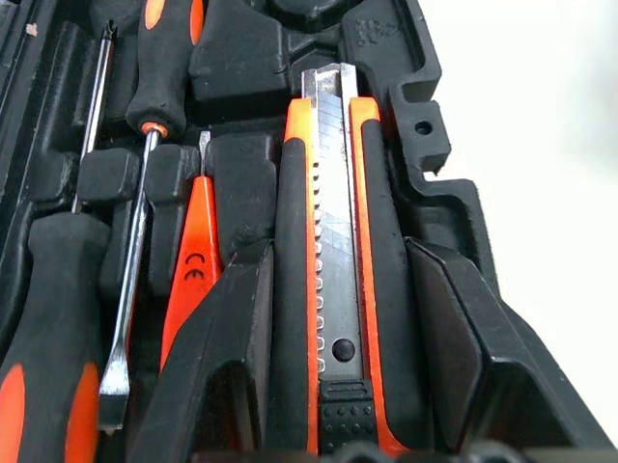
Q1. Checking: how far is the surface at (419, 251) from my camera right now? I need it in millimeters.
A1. 86

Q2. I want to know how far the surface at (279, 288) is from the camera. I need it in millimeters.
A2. 85

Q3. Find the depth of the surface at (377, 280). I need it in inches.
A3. 3.4

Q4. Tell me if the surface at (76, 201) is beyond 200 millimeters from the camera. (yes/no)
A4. No

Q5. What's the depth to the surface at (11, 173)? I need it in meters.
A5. 0.119

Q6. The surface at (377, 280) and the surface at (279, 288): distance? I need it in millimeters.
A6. 22

